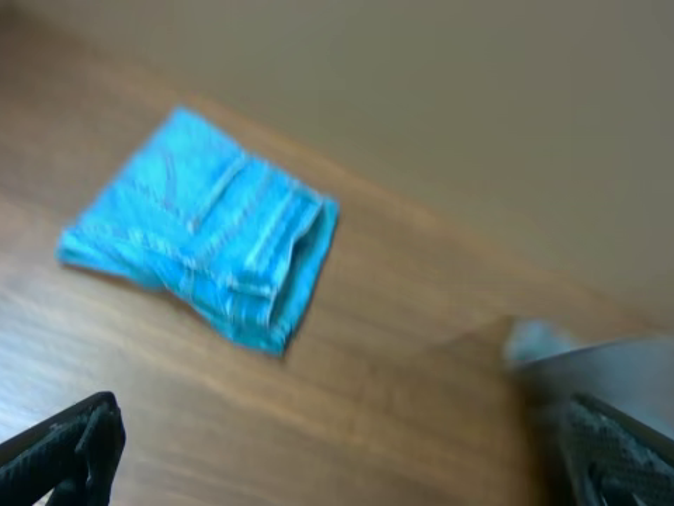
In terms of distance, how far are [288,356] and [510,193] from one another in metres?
0.375

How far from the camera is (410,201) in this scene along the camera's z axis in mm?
688

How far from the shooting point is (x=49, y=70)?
57.8cm

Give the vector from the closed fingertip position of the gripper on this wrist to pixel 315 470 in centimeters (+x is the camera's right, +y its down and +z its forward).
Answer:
(-2.2, 17.7, 34.6)

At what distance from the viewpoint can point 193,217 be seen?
48.7 cm

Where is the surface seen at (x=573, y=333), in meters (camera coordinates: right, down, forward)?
(0.351, 0.120, 0.664)

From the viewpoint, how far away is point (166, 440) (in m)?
0.410

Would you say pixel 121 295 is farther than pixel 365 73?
No

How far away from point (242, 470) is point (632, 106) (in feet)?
1.801

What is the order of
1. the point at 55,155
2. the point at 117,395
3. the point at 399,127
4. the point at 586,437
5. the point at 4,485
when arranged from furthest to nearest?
the point at 399,127, the point at 55,155, the point at 117,395, the point at 586,437, the point at 4,485

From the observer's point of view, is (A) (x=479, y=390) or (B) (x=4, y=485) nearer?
(B) (x=4, y=485)

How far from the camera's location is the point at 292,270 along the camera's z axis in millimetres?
521

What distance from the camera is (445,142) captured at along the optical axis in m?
0.594

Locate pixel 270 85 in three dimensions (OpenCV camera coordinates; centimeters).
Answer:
(-8.8, -22.2, 60.5)

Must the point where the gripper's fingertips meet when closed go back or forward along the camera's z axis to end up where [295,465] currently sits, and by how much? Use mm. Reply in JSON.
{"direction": "forward", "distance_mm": 342}

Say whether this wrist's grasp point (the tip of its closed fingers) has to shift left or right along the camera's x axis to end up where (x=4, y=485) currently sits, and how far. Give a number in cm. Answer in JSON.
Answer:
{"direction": "left", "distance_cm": 4.8}

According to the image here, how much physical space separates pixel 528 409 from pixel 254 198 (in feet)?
1.397

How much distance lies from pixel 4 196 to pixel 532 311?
672 millimetres

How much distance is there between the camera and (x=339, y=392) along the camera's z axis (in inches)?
19.36

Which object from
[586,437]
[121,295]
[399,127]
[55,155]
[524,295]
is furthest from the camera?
[524,295]

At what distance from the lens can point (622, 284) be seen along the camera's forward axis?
2.279ft

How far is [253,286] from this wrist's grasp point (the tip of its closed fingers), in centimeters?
37.3

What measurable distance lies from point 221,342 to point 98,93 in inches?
14.45

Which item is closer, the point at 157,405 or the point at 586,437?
the point at 586,437

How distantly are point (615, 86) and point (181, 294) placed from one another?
0.501 meters

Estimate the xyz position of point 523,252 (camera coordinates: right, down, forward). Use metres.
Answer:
(0.291, -0.001, 0.704)

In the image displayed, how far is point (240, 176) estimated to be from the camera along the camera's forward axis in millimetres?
529
